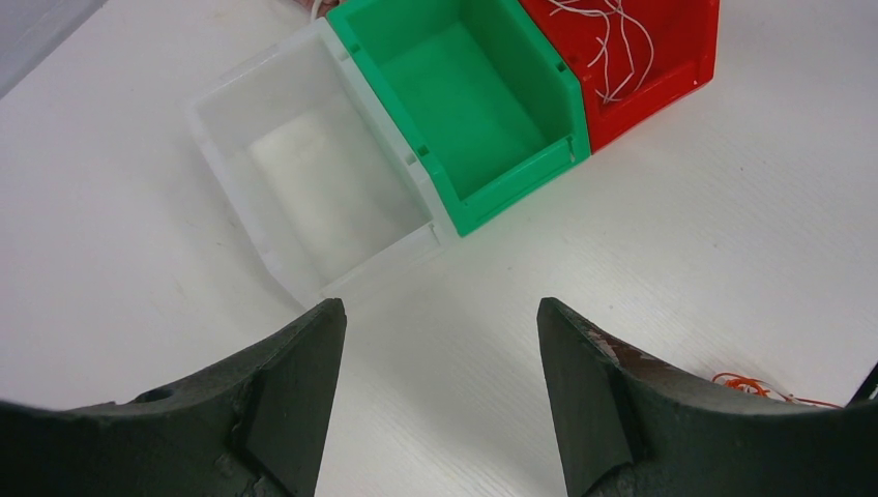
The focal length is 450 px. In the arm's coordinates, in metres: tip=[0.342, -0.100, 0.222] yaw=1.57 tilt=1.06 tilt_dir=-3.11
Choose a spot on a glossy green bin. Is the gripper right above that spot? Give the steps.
Glossy green bin: pixel (470, 78)
Going straight down, the gripper lands at: (457, 318)
Offset right in the picture ≈ 0.014 m
Offset up in the picture ≈ 0.205 m
Picture right, in the arm's axes = (cos(yaw), sin(yaw)) = (cos(1.57), sin(1.57)) = (0.001, 1.000)
Picture up, in the arm's axes = (-sin(yaw), cos(yaw)) = (-1.000, 0.001)
Move = offset right × picture right + offset up × picture up = 0.014 × (0.001, 1.000) + 0.205 × (-1.000, 0.001) = (-0.205, 0.014) m
Goal = tip + move = (0.342, -0.100) + (-0.205, 0.014) = (0.137, -0.086) m
Distance to move = √((-0.205)² + 0.014²) = 0.205 m
Lined up (within 0.02 m)? 0.205 ≥ 0.02, so no
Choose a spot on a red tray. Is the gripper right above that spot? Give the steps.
Red tray: pixel (681, 21)
Going straight down, the gripper lands at: (457, 318)
Offset right in the picture ≈ 0.177 m
Offset up in the picture ≈ 0.224 m
Picture right, in the arm's axes = (cos(yaw), sin(yaw)) = (cos(1.57), sin(1.57)) = (0.001, 1.000)
Picture up, in the arm's axes = (-sin(yaw), cos(yaw)) = (-1.000, 0.001)
Move = offset right × picture right + offset up × picture up = 0.177 × (0.001, 1.000) + 0.224 × (-1.000, 0.001) = (-0.224, 0.177) m
Goal = tip + move = (0.342, -0.100) + (-0.224, 0.177) = (0.118, 0.077) m
Distance to move = √((-0.224)² + 0.177²) = 0.285 m
Lined up (within 0.02 m)? 0.285 ≥ 0.02, so no
